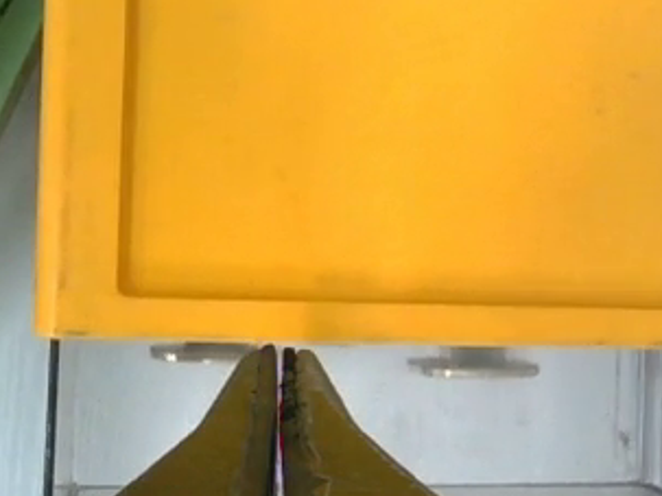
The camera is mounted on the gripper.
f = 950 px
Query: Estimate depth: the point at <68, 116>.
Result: Approx. 6.8 in
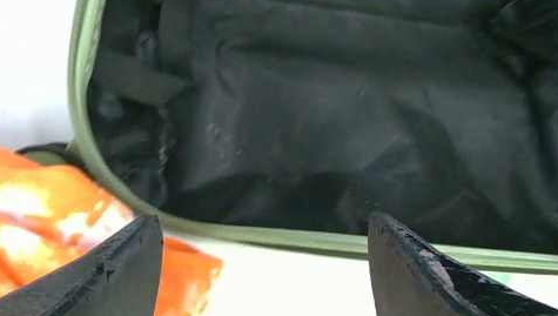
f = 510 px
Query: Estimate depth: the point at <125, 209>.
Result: Approx. 8.1 in
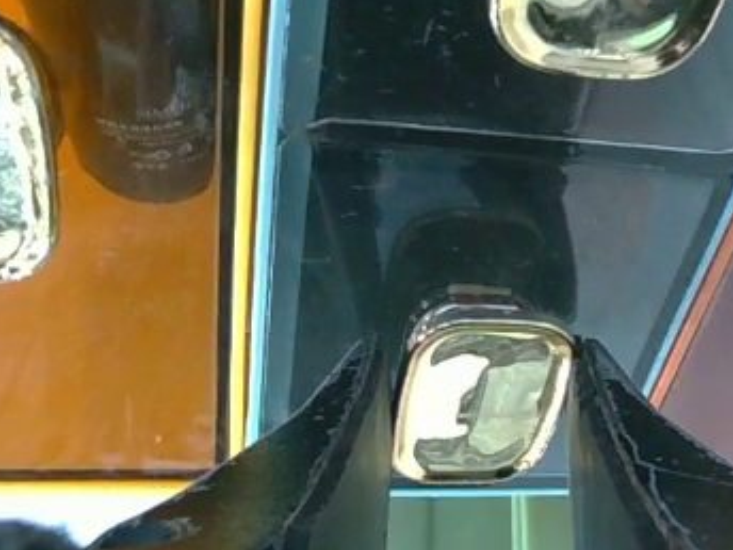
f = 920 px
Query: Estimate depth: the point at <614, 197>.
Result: Approx. 5.3 in
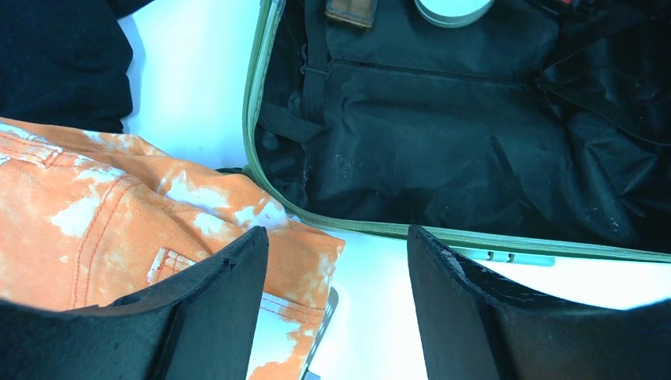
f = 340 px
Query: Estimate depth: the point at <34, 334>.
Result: Approx. 1.6 in
